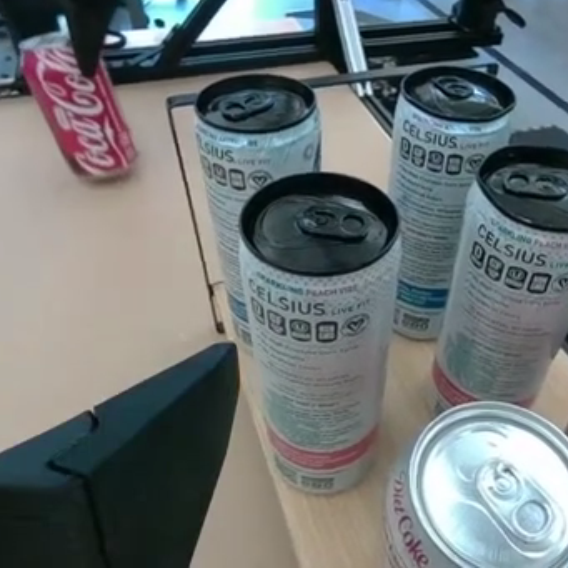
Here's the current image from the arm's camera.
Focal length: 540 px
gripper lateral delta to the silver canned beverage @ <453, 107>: right by 31 millimeters
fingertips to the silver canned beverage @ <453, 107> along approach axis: 166 millimeters
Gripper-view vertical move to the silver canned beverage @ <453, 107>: up
